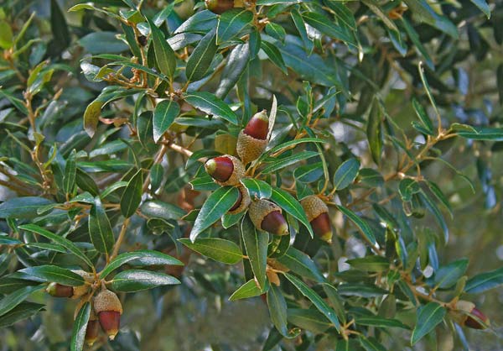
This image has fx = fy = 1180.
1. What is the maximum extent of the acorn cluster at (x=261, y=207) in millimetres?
62 millimetres.
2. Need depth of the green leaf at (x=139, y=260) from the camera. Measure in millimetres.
597 millimetres.
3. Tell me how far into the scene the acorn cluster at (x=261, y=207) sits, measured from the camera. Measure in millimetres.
549 millimetres.
